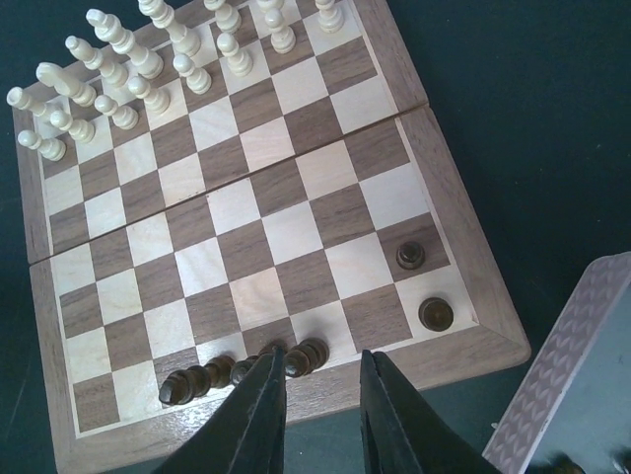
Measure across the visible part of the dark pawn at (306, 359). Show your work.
True span ~ 1.4 cm
Edge pixels: (297, 345), (313, 371)
Span in pixels = sqrt((313 - 297)**2 + (371 - 345)**2) = 31 px
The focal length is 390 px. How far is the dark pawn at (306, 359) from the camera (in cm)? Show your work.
Distance = focal length * true span / span in pixels = 390 * 1.4 / 31 = 17.6 cm
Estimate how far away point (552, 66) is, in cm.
22.6
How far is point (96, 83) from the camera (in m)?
0.283
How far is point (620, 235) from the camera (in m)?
0.204
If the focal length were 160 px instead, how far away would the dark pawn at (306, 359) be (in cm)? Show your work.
Distance = focal length * true span / span in pixels = 160 * 1.4 / 31 = 7.2 cm
